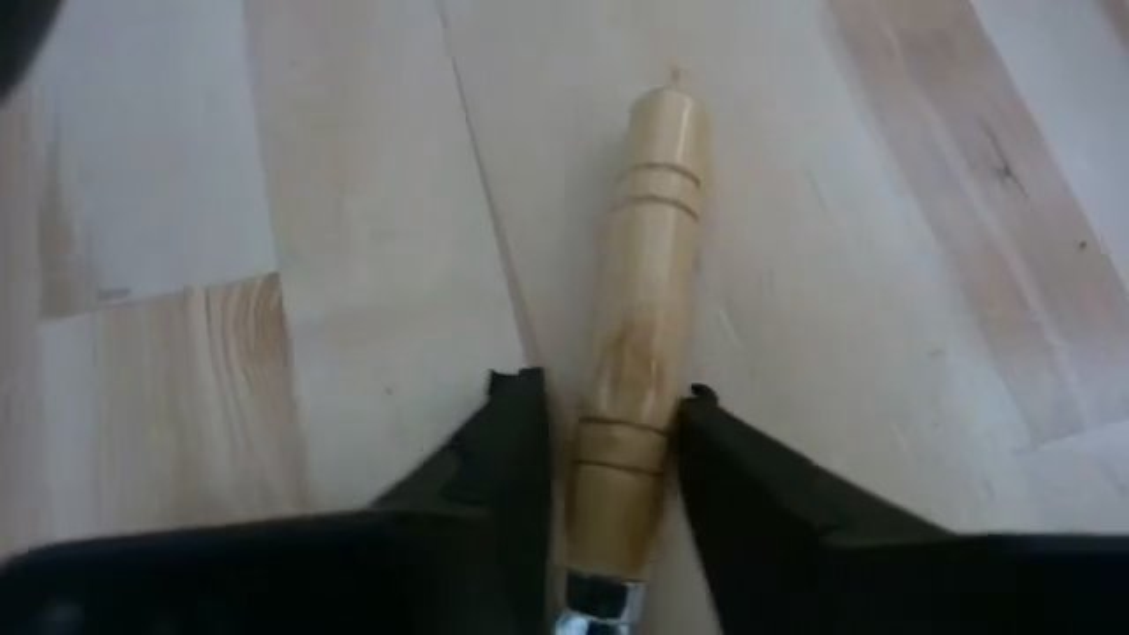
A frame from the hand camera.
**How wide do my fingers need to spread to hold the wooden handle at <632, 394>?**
0.5 inches

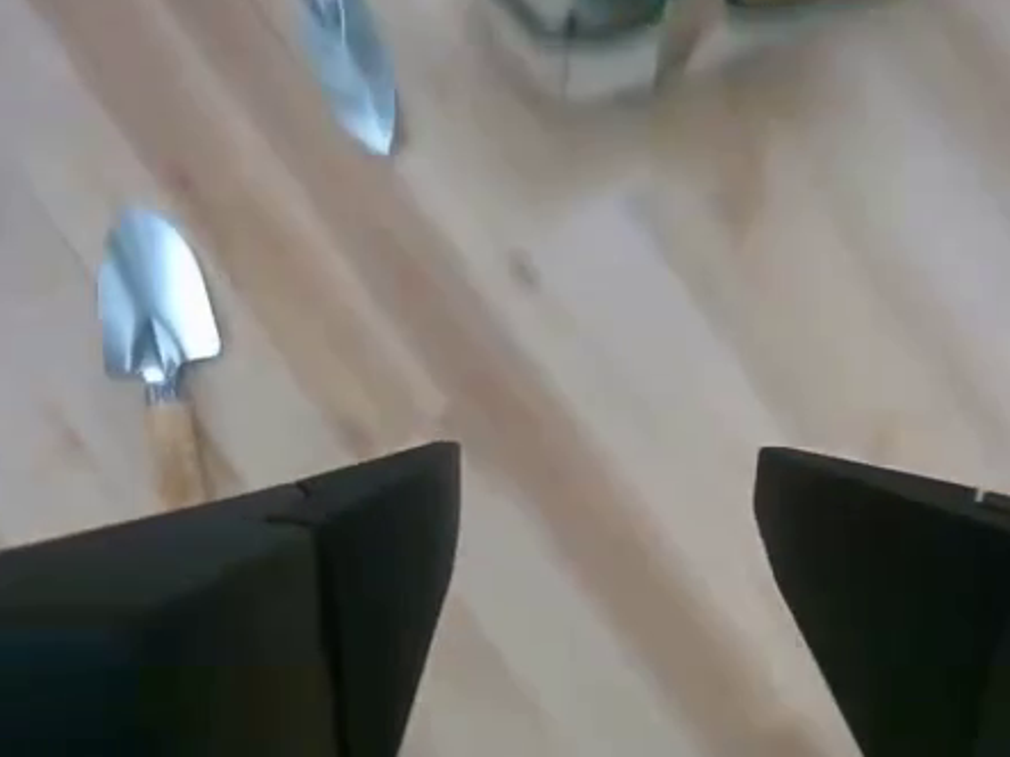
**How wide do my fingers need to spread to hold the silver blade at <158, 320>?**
1.7 inches

